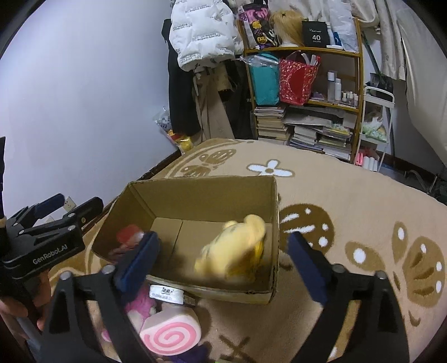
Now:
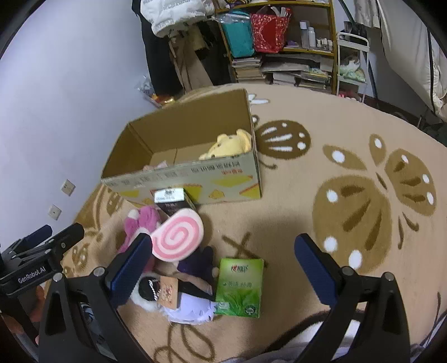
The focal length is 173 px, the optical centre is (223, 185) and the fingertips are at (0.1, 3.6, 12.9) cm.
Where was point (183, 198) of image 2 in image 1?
[182, 302]
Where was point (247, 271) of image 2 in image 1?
out of view
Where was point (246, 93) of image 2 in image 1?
[273, 183]
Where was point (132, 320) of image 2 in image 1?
out of view
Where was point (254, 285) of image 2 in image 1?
out of view
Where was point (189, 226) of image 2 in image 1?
[185, 331]
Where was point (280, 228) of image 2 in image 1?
[282, 339]
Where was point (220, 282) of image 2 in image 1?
out of view
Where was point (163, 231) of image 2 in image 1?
[157, 331]
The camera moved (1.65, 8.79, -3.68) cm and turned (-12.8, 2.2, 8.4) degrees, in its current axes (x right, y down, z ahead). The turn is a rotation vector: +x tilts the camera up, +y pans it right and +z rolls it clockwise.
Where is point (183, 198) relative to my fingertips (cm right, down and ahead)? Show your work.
In image 1: (182, 302)
Lens distortion: too large to triangulate
Depth ≈ 22.8 cm
Right of the camera = (x − centre x) × depth / focal length = (183 − 223) × 22.8 / 173 = -5.3 cm
Down from the camera = (y − centre y) × depth / focal length = (198 − 185) × 22.8 / 173 = 1.7 cm
From the fingertips = (right, down, depth) − fingertips = (-5.3, 1.7, 22.8) − (0.1, 3.6, 12.9) = (-5.4, -1.9, 9.9) cm
If I closed now, would that point be between the fingertips? no
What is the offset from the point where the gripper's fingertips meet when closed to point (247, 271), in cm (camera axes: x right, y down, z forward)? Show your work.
In image 1: out of view, so can't triangulate
Depth ≈ 18.3 cm
Right of the camera ≈ 2.8 cm
Down from the camera ≈ 10.1 cm
From the fingertips = (right, down, depth) − fingertips = (2.8, 10.1, 18.3) − (0.1, 3.6, 12.9) = (2.7, 6.5, 5.4) cm
If I closed now, would that point be between the fingertips? no
